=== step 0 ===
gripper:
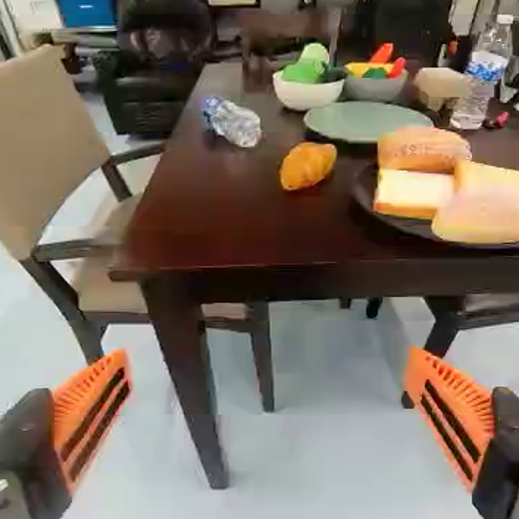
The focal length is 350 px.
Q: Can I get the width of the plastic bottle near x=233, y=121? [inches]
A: 2.4 in
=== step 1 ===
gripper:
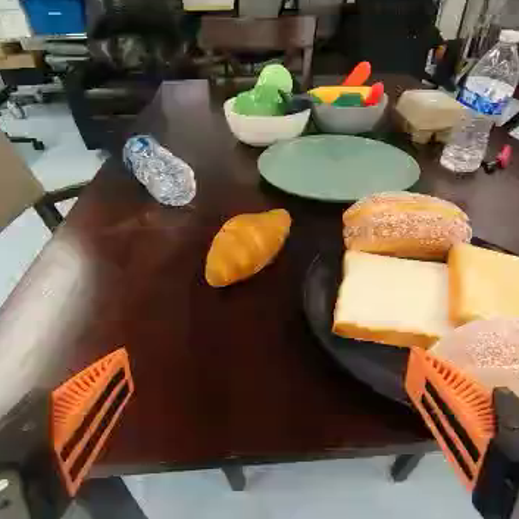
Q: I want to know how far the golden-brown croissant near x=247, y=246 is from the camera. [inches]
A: 14.0 in
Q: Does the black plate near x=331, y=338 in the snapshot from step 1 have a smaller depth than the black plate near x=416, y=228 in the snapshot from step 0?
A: yes
